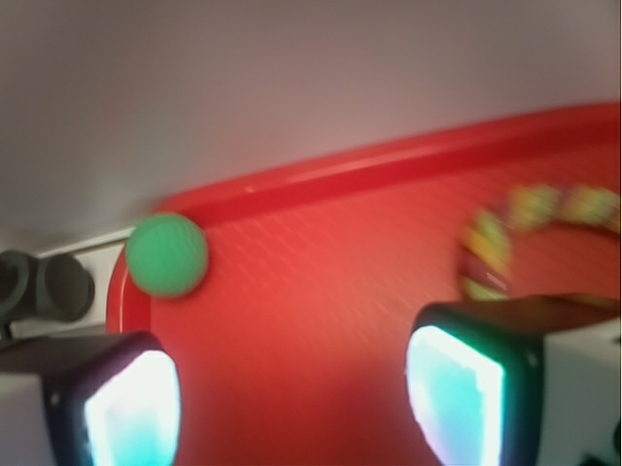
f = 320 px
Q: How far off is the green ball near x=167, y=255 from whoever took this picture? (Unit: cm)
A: 14.7 centimeters
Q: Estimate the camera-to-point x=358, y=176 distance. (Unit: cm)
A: 16.3 centimeters
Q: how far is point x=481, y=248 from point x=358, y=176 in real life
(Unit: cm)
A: 6.6 centimeters
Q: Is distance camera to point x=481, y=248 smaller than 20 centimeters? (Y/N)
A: Y
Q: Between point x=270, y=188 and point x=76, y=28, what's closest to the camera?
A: Point x=76, y=28
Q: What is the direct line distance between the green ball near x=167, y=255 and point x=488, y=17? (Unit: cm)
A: 16.2 centimeters
